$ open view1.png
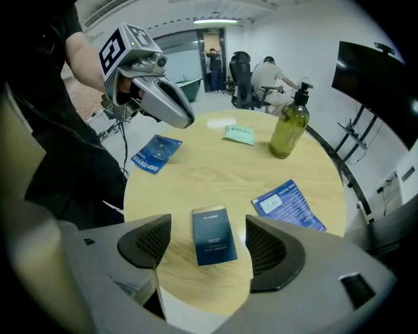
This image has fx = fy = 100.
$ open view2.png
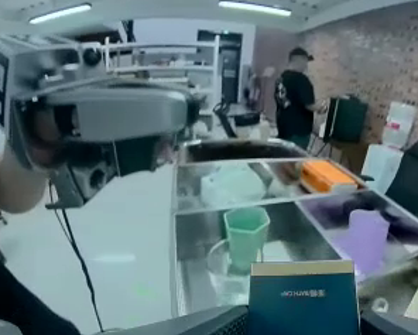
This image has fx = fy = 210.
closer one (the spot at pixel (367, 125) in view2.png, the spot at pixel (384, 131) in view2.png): The spot at pixel (384, 131) in view2.png.
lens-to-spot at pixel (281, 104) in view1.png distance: 1.80 m.
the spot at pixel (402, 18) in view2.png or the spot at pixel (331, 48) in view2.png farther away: The spot at pixel (331, 48) in view2.png.
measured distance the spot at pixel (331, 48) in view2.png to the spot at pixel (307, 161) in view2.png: 4.68 m.
